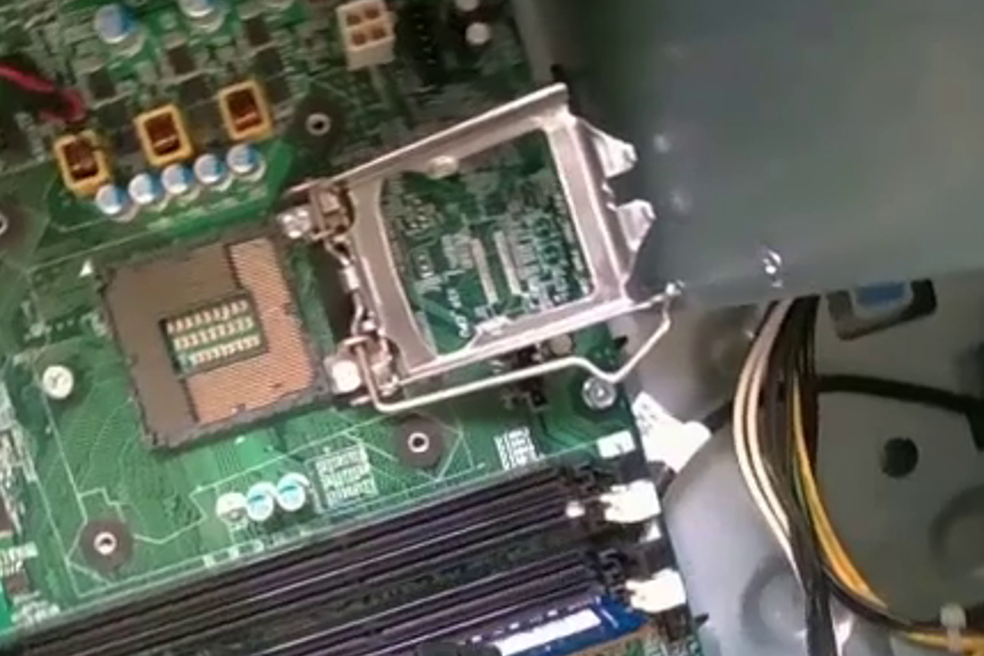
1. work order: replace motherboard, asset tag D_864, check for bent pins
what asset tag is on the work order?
the asset tag is D_864.
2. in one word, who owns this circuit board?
unknown
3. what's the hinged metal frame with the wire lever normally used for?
it's used to clamp a processor down in its socket.
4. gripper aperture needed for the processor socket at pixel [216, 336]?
39 millimeters.
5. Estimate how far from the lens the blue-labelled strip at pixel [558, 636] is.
186 millimeters.
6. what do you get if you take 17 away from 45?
45 minus 17 is 28.
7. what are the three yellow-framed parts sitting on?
on the green circuit board
